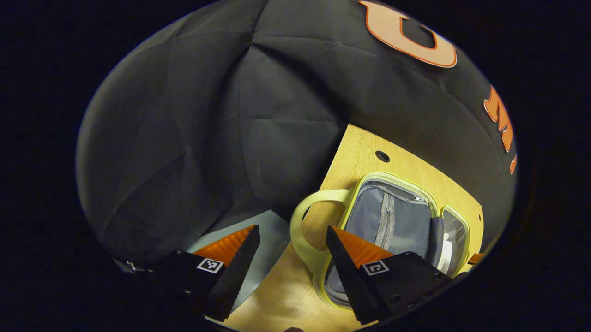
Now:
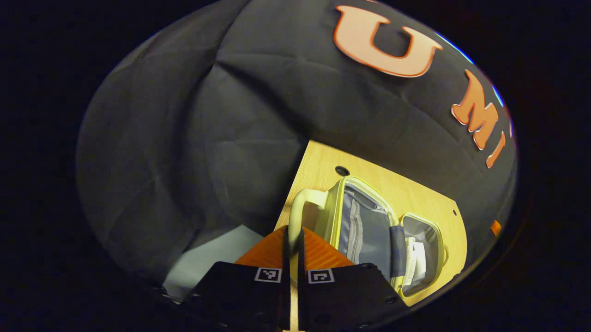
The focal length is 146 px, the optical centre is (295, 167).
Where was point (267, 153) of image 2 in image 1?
[305, 134]
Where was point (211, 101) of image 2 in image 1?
[249, 79]
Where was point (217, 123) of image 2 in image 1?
[255, 100]
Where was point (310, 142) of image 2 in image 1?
[349, 125]
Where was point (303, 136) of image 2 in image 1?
[342, 119]
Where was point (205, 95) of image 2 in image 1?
[243, 73]
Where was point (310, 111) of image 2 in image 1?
[351, 93]
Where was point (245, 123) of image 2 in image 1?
[284, 102]
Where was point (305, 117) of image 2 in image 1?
[346, 99]
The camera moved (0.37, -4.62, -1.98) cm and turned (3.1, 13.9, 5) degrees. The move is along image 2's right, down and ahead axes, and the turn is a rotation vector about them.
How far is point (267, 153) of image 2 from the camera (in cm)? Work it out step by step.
Match in image 1: (305, 134)
Lens distortion: too large to triangulate
Estimated depth ≈ 52.8 cm
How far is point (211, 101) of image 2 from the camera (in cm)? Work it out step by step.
Match in image 1: (249, 79)
Lens distortion: too large to triangulate
Estimated depth ≈ 35.6 cm
